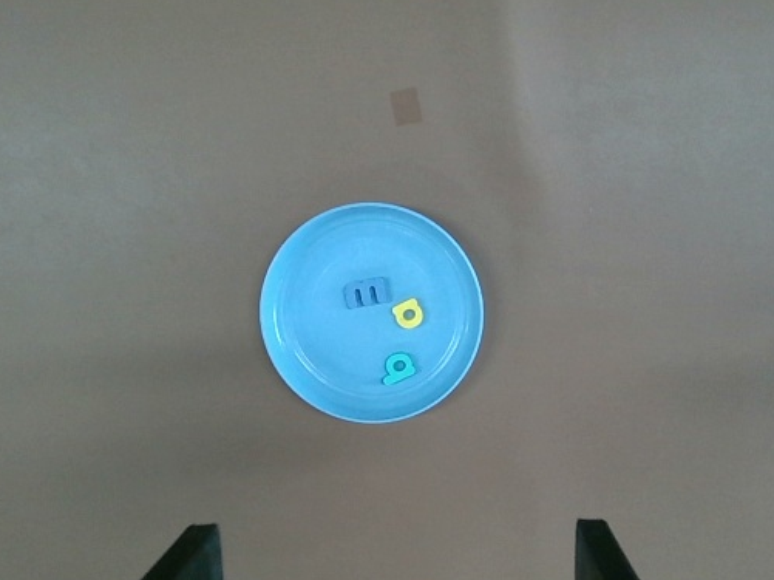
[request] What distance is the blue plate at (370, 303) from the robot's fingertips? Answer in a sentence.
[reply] Measured at the fingertips, my distance to the blue plate is 0.394 metres.
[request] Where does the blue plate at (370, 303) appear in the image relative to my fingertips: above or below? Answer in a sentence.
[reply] The blue plate at (370, 303) appears above the fingertips in the image.
